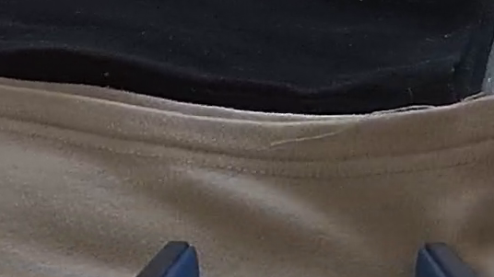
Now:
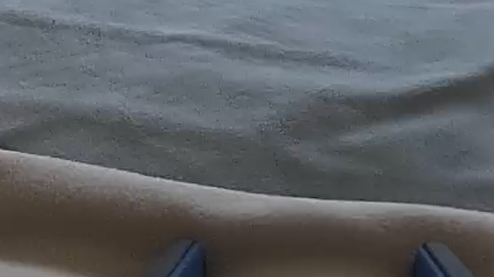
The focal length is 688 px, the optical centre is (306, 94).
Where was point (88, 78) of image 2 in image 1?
out of view
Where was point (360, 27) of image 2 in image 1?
out of view
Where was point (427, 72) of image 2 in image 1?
out of view
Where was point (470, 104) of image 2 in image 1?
out of view
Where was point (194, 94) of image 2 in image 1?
out of view
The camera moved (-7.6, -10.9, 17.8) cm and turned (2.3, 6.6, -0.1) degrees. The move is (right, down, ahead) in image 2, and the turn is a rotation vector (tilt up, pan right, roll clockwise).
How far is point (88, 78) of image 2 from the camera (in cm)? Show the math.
Match in image 1: out of view, so can't triangulate
Depth by eye: about 22.9 cm
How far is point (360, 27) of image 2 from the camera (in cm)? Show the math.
Match in image 1: out of view, so can't triangulate
Depth by eye: about 28.0 cm
